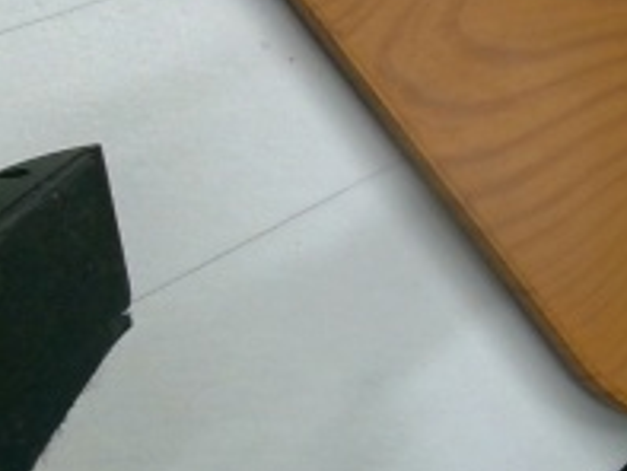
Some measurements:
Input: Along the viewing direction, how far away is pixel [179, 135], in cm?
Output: 20.5 centimeters
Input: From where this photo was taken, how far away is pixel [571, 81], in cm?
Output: 22.5 centimeters
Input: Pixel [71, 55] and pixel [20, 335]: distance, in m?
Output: 0.156 meters
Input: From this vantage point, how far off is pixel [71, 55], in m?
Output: 0.213 meters
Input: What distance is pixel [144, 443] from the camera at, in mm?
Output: 168 millimeters
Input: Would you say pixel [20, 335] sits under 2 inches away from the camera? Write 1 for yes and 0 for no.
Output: 0
